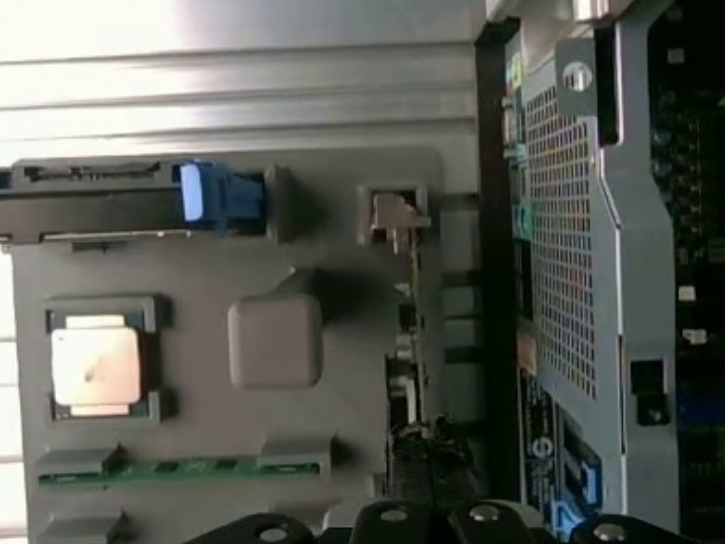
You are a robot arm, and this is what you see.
What distance separates pixel <590, 330> from the gpu at pixel <407, 343>? I need it in meters. Reply in plain English. Answer: Roughly 0.088 meters in a straight line.
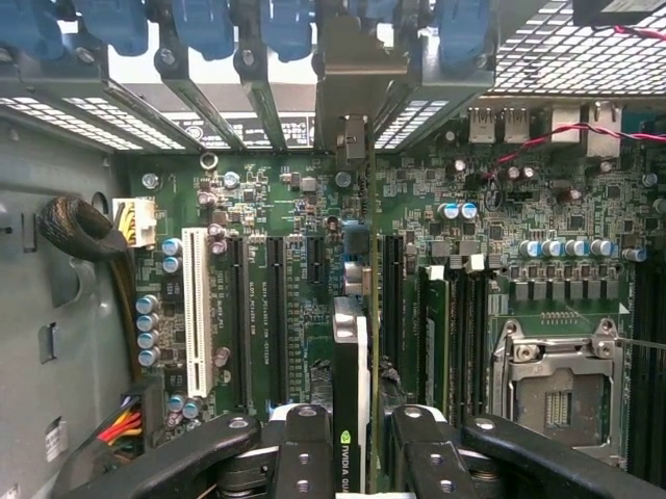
What distance separates the bare processor socket at pixel <556, 378> from the memory stick at pixel <437, 333>? I need it in meters. Reply in plain English. Answer: Roughly 0.085 meters in a straight line.
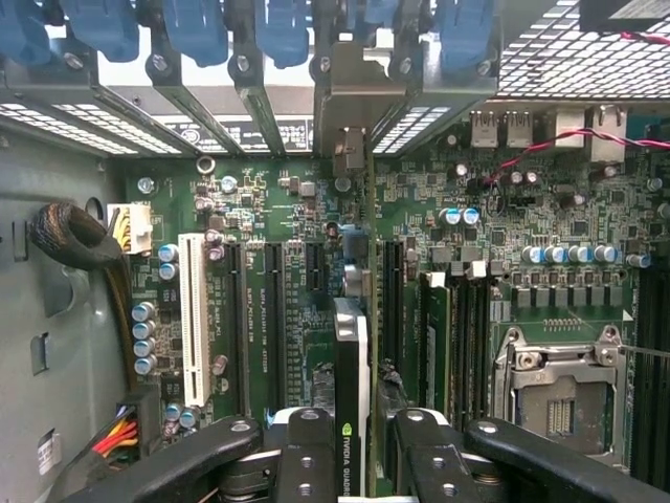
What distance separates the processor socket at pixel <555, 403> from the motherboard at pixel <525, 211>? I need it in meters. Reply in plain English. Answer: Roughly 0.109 meters in a straight line.
